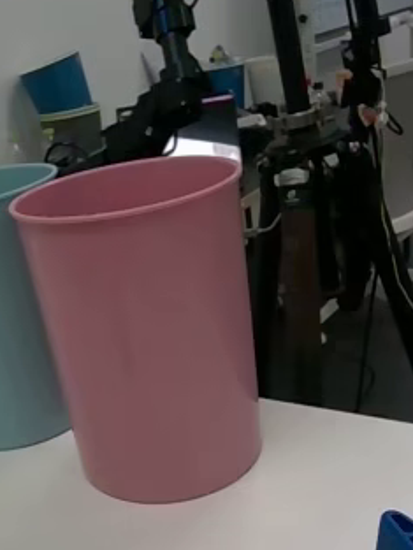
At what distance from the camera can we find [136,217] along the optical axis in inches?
16.24

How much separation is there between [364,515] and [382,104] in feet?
2.037

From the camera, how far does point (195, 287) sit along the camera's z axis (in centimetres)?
44.6

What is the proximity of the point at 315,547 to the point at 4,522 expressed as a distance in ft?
0.744

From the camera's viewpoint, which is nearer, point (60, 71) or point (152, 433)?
point (152, 433)

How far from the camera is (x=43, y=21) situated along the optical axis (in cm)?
223.0

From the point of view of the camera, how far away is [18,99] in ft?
7.056

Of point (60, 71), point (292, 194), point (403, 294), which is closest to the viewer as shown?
point (292, 194)

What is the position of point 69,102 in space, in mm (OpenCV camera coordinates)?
(-425, -529, 2153)

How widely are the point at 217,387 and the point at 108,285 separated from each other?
0.356 feet

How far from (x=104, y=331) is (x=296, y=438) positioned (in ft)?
0.662

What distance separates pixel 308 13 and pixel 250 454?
122.05 inches

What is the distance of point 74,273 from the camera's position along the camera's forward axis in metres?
0.434

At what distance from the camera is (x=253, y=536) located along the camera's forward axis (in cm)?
45.3

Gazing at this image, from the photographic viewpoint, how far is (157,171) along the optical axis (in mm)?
558

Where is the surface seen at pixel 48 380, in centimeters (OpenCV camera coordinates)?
(-13.6, 9.1, 58.2)

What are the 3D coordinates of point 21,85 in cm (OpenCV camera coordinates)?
(-57.7, -59.1, 216.3)

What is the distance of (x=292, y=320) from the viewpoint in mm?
910

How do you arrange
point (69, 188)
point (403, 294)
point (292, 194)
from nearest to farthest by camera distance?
point (69, 188) < point (292, 194) < point (403, 294)

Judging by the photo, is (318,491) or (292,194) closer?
(318,491)

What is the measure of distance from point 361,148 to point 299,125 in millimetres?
87

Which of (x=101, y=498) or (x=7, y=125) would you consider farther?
(x=7, y=125)

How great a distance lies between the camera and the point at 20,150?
2.167 meters
